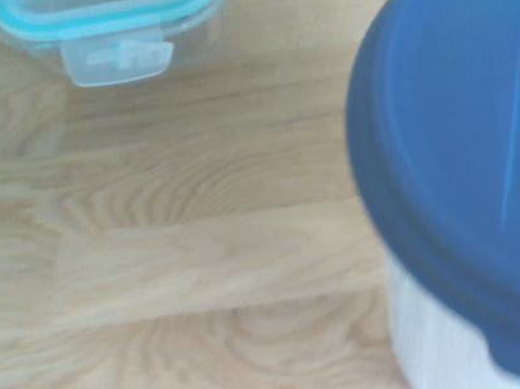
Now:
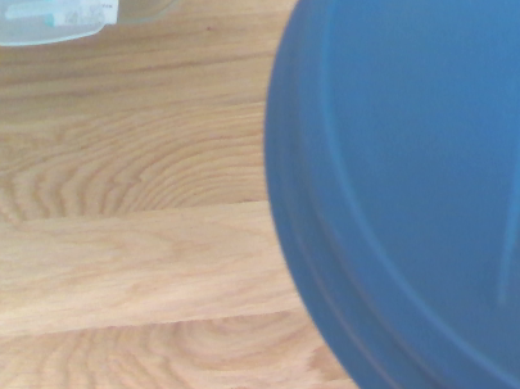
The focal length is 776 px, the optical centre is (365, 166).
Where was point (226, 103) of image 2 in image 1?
[264, 126]
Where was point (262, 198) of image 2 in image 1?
[299, 204]
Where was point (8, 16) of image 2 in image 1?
[88, 61]
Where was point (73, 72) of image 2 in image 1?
[134, 106]
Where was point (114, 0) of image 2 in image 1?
[170, 45]
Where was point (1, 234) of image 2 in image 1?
[83, 243]
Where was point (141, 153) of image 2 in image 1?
[195, 171]
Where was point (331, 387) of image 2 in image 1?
[365, 354]
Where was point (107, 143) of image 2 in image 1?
[166, 164]
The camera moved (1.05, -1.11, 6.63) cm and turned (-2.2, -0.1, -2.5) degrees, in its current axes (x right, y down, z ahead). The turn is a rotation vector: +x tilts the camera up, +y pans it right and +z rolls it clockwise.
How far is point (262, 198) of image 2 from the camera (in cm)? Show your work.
Match in image 1: (299, 204)
Lens distortion: small
Without the rotation = (299, 204) rotated by (2.2, 0.1, 2.5) degrees = (299, 171)
Parallax in x = 299 - 262 = 37 px
Pixels from centre = 299 - 365 = -66 px
Depth = (focal length * move right - pixels from centre * move ahead) / parallax = (776 * 1.05 - (-66) * 6.63) / 37 = (814.8 - (-437.58)) / 37 = 1252.38 / 37 = 33.8 cm
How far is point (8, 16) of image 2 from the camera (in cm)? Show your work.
Match in image 1: (88, 61)
Lens distortion: small
Without the rotation = (88, 61) rotated by (2.2, 0.1, 2.5) degrees = (93, 19)
Parallax in x = 93 - 8 = 85 px
Pixels from centre = 93 - 365 = -272 px
Depth = (focal length * move right - pixels from centre * move ahead) / parallax = (776 * 1.05 - (-272) * 6.63) / 85 = (814.8 - (-1803.36)) / 85 = 2618.16 / 85 = 30.8 cm
